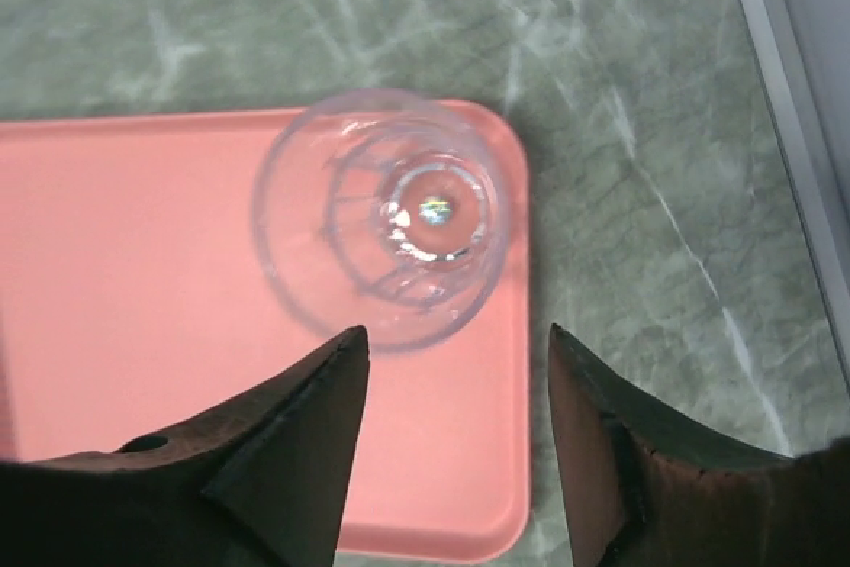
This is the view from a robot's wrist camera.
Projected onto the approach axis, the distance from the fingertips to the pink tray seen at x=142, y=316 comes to 9.2 cm.
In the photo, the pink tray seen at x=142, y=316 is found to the left of the gripper.
